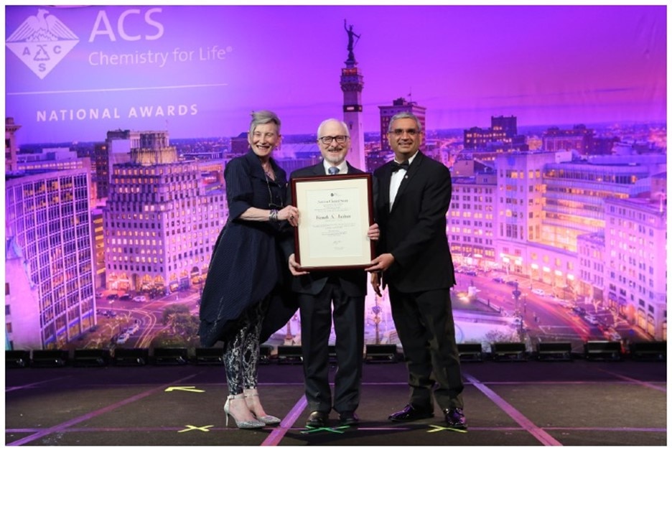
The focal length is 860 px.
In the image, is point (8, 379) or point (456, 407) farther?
point (8, 379)

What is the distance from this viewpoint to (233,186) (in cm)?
449

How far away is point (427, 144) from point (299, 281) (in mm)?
4032

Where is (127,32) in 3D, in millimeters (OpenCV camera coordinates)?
(-1951, -2123, 8078)

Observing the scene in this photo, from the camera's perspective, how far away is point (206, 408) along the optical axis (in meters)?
5.27

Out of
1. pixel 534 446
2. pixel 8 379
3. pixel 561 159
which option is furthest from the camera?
pixel 561 159

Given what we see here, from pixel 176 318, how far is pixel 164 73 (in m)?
2.41

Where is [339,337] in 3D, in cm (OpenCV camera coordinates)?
(2, 41, 455)

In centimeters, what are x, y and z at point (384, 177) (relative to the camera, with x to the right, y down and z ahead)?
(26, -44, 468)

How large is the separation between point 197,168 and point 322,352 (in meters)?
4.55

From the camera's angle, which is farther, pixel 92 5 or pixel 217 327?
pixel 92 5

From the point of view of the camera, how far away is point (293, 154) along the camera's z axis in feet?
27.5

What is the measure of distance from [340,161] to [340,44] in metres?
3.69

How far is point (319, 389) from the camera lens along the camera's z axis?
454cm

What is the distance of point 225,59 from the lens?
801cm

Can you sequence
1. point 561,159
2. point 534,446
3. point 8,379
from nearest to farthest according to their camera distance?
point 534,446
point 8,379
point 561,159

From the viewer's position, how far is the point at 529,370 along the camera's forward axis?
23.6 ft

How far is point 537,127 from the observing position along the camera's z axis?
823 centimetres

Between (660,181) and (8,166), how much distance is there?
20.7 ft

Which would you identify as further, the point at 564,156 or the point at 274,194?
the point at 564,156

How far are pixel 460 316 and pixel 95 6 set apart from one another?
4.55 m

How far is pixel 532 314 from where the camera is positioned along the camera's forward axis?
8422 mm

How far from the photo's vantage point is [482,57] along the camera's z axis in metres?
8.05
